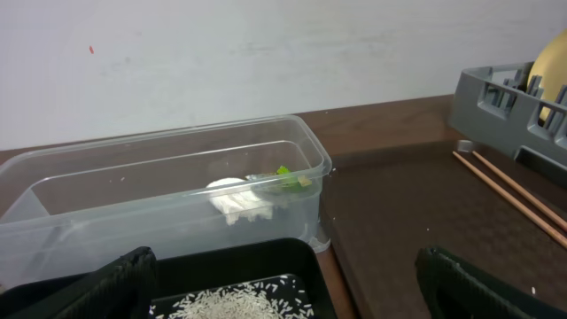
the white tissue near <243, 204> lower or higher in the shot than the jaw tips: higher
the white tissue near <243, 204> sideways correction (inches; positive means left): 1.5
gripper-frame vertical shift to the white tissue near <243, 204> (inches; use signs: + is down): 3.1
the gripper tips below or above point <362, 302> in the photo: above
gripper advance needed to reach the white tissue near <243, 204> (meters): 0.145
